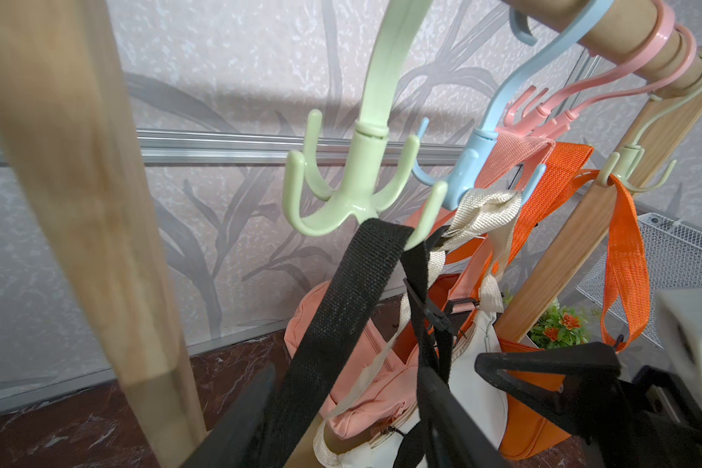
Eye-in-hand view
How far in front of the end effector tip, along its axis, is the pale blue hook located at 461,179, in cm? Format: JSON
Answer: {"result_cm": 10.4}
Looking at the wrist camera feed, what's the up/down separation between the strap located at 377,244 and the gripper's pointing line, in cm? Format: JSON Use signs: + is down.
Answer: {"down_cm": -3.1}
The strap located at 377,244, left or right of the fingertips, and how much, in cm? Format: JSON Count right as positive.
Answer: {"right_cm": 1.4}
what's the in-plane offset to the pale blue hook located at 461,179 from the tool tip's line
I need it in cm. Format: JSON Positive means right and down.
Answer: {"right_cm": 7.4, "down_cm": -4.0}
